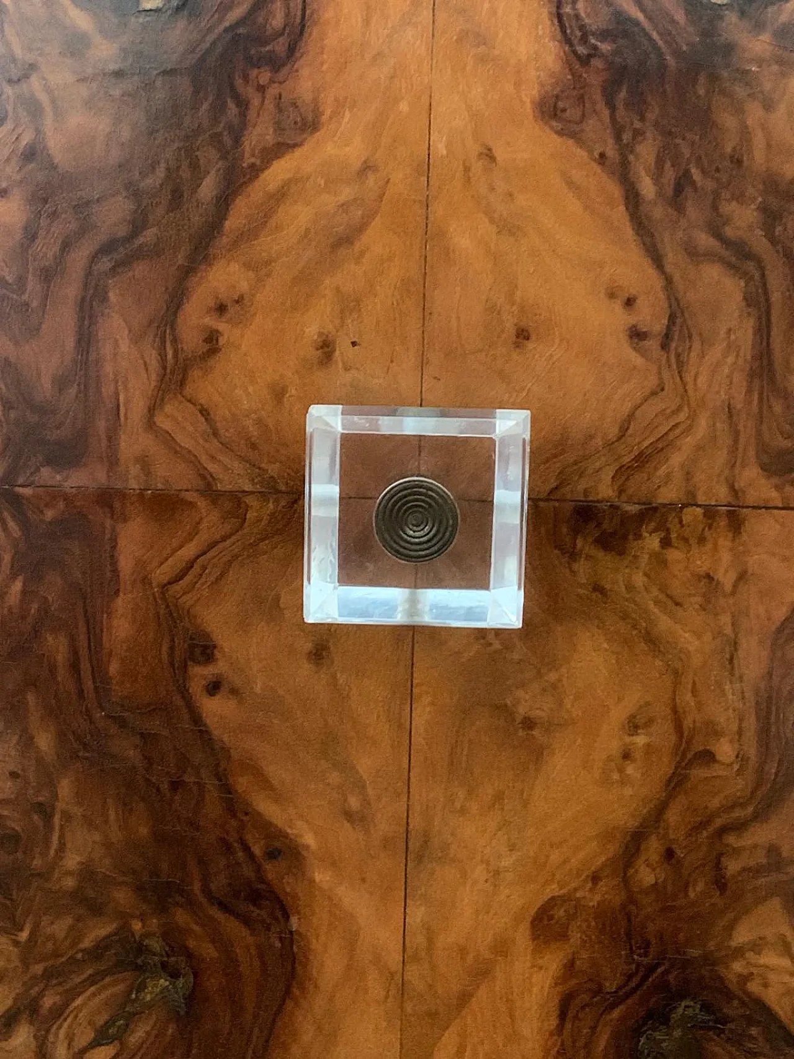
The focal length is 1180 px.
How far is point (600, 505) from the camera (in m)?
0.34
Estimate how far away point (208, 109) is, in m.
0.34
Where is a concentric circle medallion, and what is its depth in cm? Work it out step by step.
Pixel: (416, 519)
Edge pixels: (401, 479), (430, 559)
Size in pixels = √((430 - 401)² + (559 - 479)²) = 85 px
Real size ≈ 2.4 cm
Distance from the camera = focal length × real size / size in pixels = 1180 × 2.4 / 85 = 33.3 cm
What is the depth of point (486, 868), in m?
0.34
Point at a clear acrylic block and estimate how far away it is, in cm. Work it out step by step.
Pixel: (416, 515)
Edge pixels: (306, 510), (524, 521)
Size in pixels = √((524 - 306)² + (521 - 510)²) = 218 px
Real size ≈ 6.1 cm
Distance from the camera = focal length × real size / size in pixels = 1180 × 6.1 / 218 = 33.0 cm
